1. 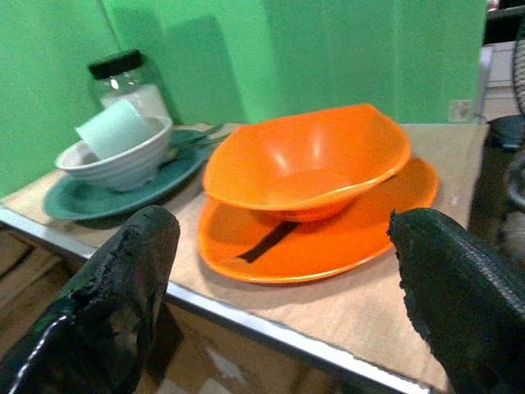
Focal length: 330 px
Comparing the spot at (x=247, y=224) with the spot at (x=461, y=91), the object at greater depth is the spot at (x=461, y=91).
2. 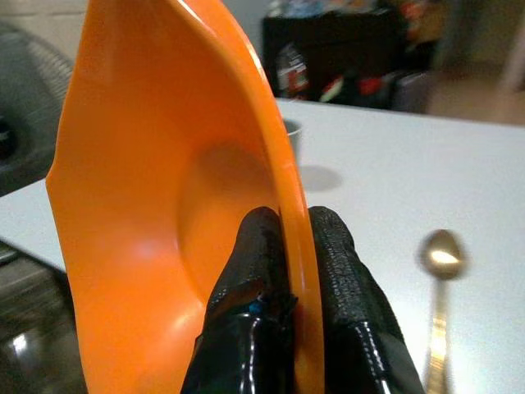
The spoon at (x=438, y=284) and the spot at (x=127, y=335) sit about 262mm from each other.
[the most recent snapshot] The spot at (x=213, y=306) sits 61mm from the camera.
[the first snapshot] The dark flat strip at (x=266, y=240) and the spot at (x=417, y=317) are 208mm apart.
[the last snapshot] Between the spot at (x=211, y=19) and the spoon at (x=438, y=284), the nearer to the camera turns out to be the spot at (x=211, y=19).
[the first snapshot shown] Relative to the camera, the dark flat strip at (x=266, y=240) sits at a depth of 290mm.
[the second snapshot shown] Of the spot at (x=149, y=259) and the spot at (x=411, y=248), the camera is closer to the spot at (x=149, y=259).
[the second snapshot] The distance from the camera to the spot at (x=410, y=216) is 394mm.
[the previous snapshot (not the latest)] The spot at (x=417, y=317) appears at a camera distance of 86mm.
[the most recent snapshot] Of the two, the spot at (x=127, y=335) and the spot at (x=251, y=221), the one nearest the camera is the spot at (x=251, y=221).
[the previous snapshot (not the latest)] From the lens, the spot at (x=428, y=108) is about 401mm away.
